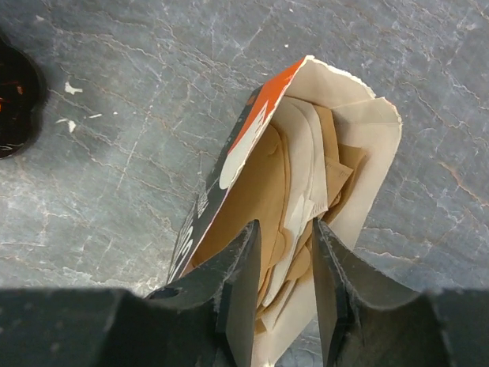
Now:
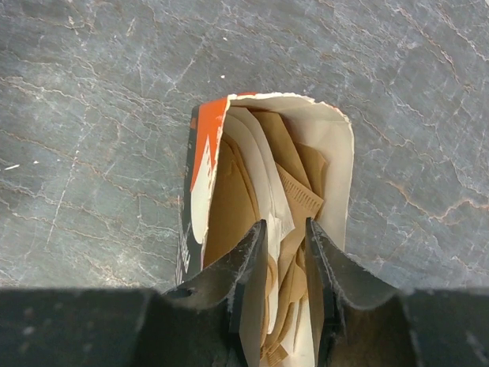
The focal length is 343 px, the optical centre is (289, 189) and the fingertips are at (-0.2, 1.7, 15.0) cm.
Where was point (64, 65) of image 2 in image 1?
[148, 26]
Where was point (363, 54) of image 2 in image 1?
[422, 33]
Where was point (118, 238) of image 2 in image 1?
[178, 192]
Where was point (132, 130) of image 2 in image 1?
[200, 90]
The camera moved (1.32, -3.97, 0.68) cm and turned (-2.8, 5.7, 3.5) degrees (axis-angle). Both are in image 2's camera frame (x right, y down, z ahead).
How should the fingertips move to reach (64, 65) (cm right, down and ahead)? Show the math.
In image 1: (148, 26)
Lens distortion: small
Corrected for the turn = (148, 26) rotated by (2.8, -5.7, -3.5) degrees = (91, 7)
Parallax in y = 7 - 65 = -58 px
Pixels from centre = 7 - 189 = -182 px
Depth = (focal length * move down - pixels from centre * move ahead) / parallax = (343 * (-3.97) - (-182) * 0.68) / (-58) = (-1361.71 - (-123.76)) / (-58) = -1237.95 / (-58) = 21.3 cm
Right of the camera ~ -14.2 cm
Down from the camera ~ -7.8 cm
Offset = (right, down, depth) - fingertips = (-14.2, -7.8, 21.3) - (-0.2, 1.7, 15.0) = (-14.0, -9.5, 6.3) cm
Between the fingers? no
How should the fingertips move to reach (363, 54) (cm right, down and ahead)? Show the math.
In image 1: (422, 33)
Lens distortion: small
Corrected for the turn = (422, 33) rotated by (2.8, -5.7, -3.5) degrees = (377, 11)
Parallax in y = 11 - 54 = -43 px
Pixels from centre = 11 - 189 = -178 px
Depth = (focal length * move down - pixels from centre * move ahead) / parallax = (343 * (-3.97) - (-178) * 0.68) / (-43) = (-1361.71 - (-121.04)) / (-43) = -1240.67 / (-43) = 28.9 cm
Right of the camera = (x - centre x) * depth / focal length = (363 - 289) * 28.9 / 343 = 6.2 cm
Down from the camera = (y - centre y) * depth / focal length = (54 - 189) * 28.9 / 343 = -11.4 cm
Offset = (right, down, depth) - fingertips = (6.2, -11.4, 28.9) - (-0.2, 1.7, 15.0) = (6.4, -13.1, 13.9) cm
Between the fingers? no
